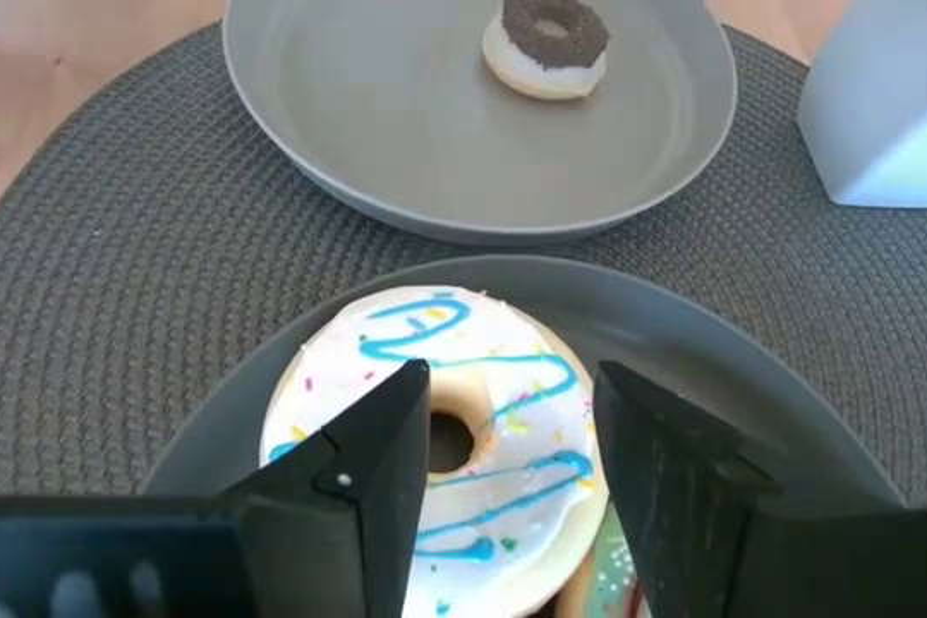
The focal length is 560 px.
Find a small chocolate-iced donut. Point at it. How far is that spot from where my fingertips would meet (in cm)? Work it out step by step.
Where the fingertips would meet: at (514, 405), depth ≈ 10.9 cm
Small chocolate-iced donut: at (555, 28), depth ≈ 21.4 cm
Forward = object depth - fingertip depth = 21.4 - 10.9 = 10.5 cm
Right of the fingertips ≈ 2.6 cm
Down from the fingertips ≈ -12.7 cm
Total distance = √(forward² + right² + down²) = √(10.5² + 2.6² + (-12.7)²) = 16.7 cm
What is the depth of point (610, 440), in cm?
9.6
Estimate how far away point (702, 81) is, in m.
0.224
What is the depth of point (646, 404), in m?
0.086
